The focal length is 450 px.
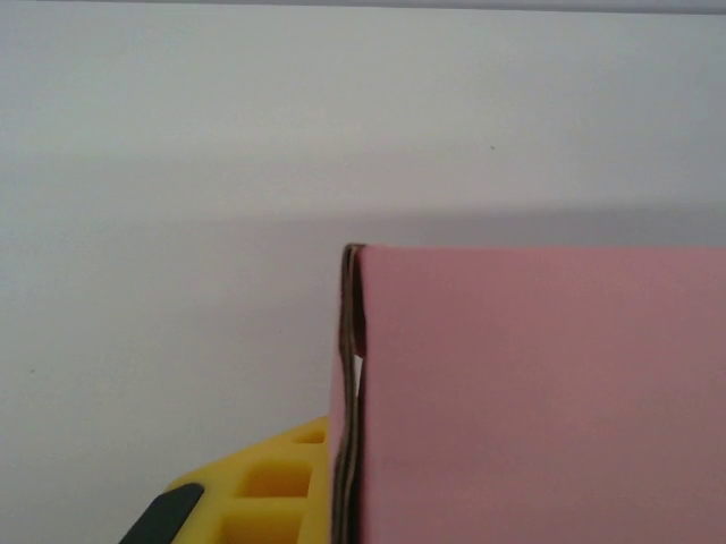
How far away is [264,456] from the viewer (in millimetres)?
72

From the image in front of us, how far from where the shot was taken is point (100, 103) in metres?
0.274

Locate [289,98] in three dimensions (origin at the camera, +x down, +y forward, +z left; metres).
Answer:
(-0.117, 0.297, 0.046)

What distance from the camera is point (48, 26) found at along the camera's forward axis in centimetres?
30.6

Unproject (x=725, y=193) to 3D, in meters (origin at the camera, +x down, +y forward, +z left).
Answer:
(-0.054, 0.299, -0.249)

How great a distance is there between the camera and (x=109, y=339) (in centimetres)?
20.0

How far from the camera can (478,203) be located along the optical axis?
268 millimetres

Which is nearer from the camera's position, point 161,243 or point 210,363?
point 210,363

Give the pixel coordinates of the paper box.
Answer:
[533, 397]

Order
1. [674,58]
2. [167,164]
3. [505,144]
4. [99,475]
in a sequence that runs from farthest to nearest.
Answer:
[674,58] > [505,144] > [167,164] > [99,475]

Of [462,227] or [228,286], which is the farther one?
[462,227]

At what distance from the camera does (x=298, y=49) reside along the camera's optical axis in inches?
12.81

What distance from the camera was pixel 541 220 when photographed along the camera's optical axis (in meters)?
0.267

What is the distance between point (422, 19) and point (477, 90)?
0.301 ft

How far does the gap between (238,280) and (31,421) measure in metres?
0.103

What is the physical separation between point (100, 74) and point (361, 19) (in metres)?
0.198

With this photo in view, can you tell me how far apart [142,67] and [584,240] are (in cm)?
30.6

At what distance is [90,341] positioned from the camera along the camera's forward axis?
0.652 ft
